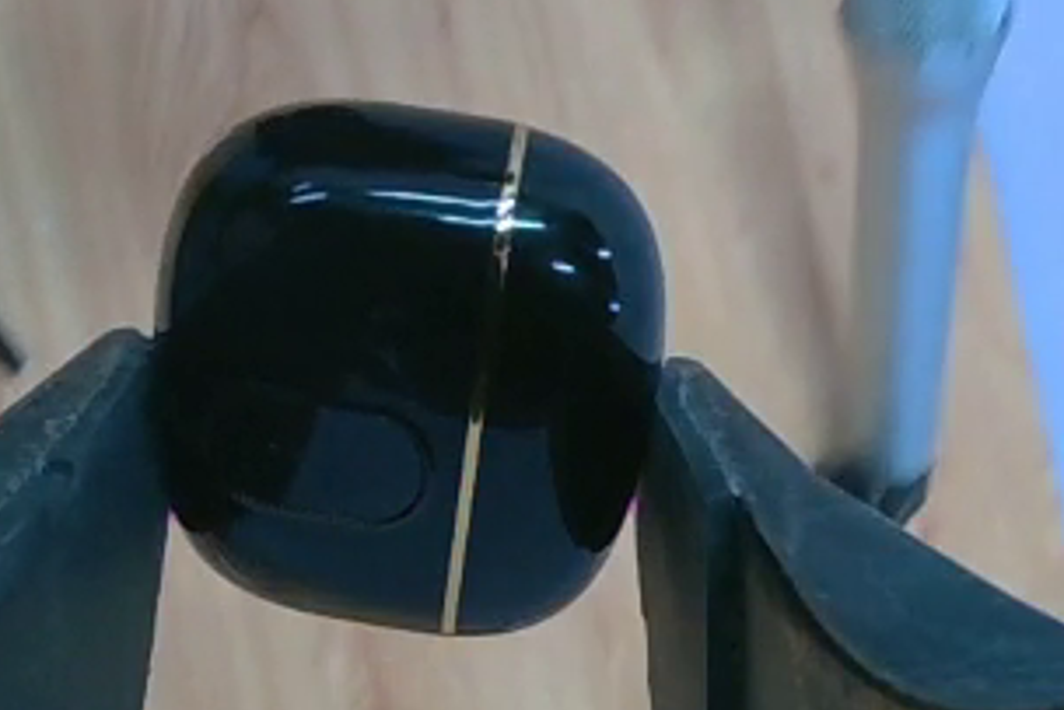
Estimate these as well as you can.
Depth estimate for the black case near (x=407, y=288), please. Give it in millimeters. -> Depth: 122 mm.
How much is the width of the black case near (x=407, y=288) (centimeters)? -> My estimate is 4.2 cm.
